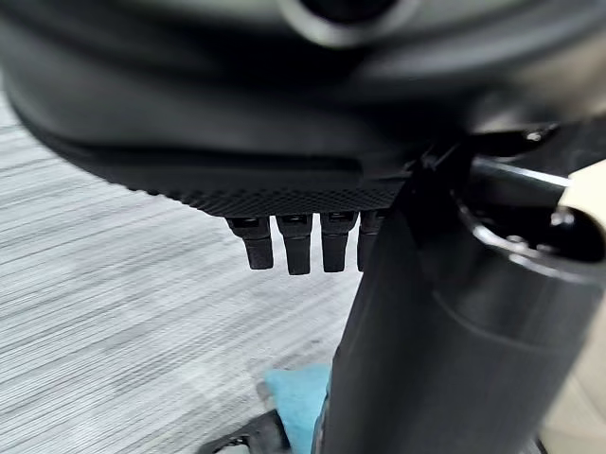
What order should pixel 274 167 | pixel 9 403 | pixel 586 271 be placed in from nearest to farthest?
pixel 586 271, pixel 274 167, pixel 9 403

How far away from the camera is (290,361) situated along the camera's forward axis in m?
0.58

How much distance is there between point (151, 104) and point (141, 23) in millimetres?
12

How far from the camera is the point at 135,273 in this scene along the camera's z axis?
55.1cm

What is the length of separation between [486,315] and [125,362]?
63.1cm

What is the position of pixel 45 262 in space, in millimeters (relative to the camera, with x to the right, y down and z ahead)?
(-491, 44, 521)

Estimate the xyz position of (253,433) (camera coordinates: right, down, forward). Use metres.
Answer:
(-0.106, 0.329, 0.484)

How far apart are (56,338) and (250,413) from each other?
366 mm

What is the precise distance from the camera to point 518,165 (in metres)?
0.05

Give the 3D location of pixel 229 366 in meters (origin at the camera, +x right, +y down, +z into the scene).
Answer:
(-0.165, 0.245, 0.548)

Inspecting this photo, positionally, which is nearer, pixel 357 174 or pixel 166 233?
pixel 357 174

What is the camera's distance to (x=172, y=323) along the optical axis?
545 millimetres

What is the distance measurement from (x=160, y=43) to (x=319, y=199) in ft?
0.15

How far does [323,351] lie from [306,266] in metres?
0.47

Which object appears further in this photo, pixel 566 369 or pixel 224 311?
pixel 224 311

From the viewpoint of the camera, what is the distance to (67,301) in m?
0.52

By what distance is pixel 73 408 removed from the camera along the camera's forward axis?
1.576ft

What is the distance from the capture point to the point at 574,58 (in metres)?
0.04

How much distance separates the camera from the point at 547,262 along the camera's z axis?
0.04 metres

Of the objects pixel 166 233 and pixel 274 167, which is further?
pixel 166 233

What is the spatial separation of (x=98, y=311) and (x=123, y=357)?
0.09 meters

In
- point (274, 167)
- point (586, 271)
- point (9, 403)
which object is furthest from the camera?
point (9, 403)

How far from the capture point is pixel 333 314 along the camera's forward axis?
0.62m
